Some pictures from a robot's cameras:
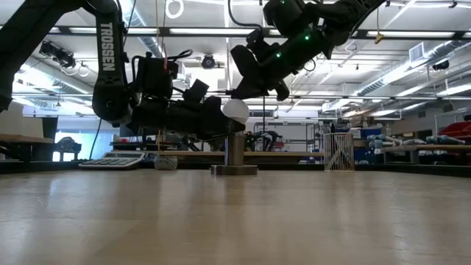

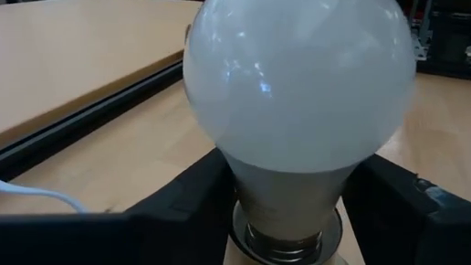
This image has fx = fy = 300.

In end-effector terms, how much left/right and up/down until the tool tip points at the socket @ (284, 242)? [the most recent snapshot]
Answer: To center the socket @ (284, 242) on the tool axis, the gripper moves 0.1 in left and 0.8 in down.
